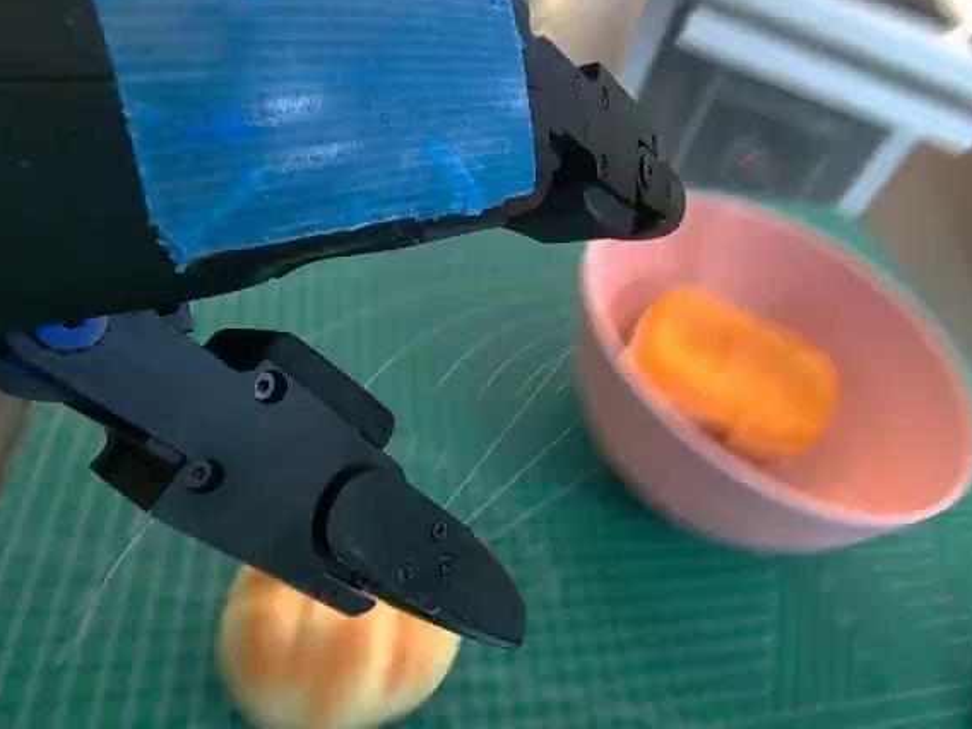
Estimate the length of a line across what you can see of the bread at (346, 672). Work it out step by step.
Physical span ≈ 6.9 cm
Edges: (218, 638), (429, 694)
Span in the image = √((429 - 218)² + (694 - 638)²) = 218 px
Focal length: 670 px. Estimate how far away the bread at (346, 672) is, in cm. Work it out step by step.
Depth = focal length × physical span / span in the image = 670 × 6.9 / 218 = 21.2 cm
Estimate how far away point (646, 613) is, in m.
0.29
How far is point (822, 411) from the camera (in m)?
0.33
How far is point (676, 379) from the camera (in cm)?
31.1
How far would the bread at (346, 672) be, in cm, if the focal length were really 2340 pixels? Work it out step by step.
Depth = focal length × physical span / span in the image = 2340 × 6.9 / 218 = 74.1 cm
